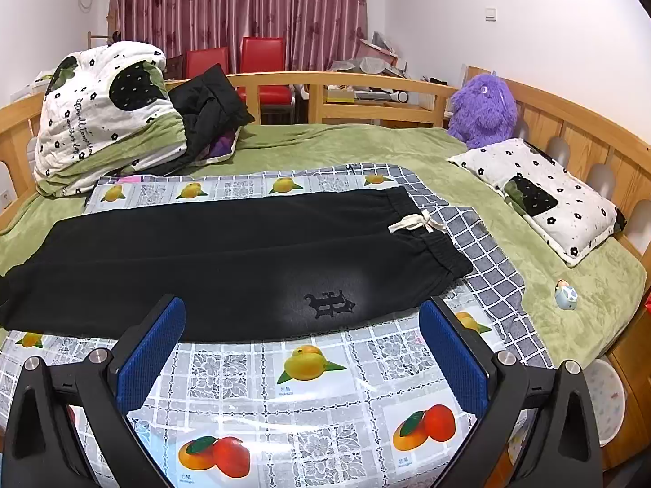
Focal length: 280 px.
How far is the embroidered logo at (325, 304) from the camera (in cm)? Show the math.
Actual span: about 6.3 cm
Edge pixels: (310, 307), (351, 300)
Apparent span = sqrt((351 - 310)^2 + (307 - 300)^2) = 42 px
Distance = focal length * actual span / apparent span = 280 * 6.3 / 42 = 42.0 cm
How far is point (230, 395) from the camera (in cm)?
28.2
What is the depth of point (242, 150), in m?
0.951
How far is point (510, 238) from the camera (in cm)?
55.1
